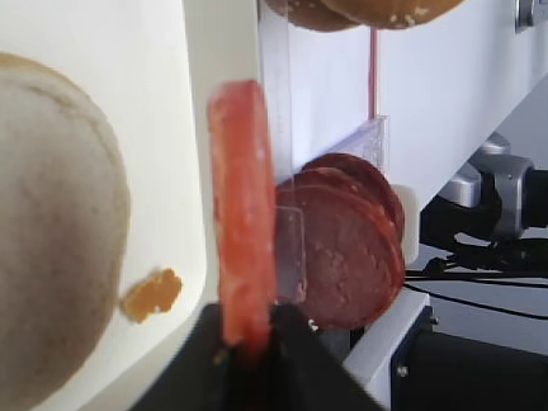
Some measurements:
camera range to point x=23, y=145 (centimeters) = 14.1
nearest to cam (point x=265, y=336|point x=428, y=47) = point x=265, y=336
point x=428, y=47 to point x=179, y=258 straight line (centimeters) = 32.9
depth excess of point x=13, y=149 over point x=241, y=159 (centimeters) = 3.2
estimated depth of point x=160, y=133 (centimeters) = 20.7
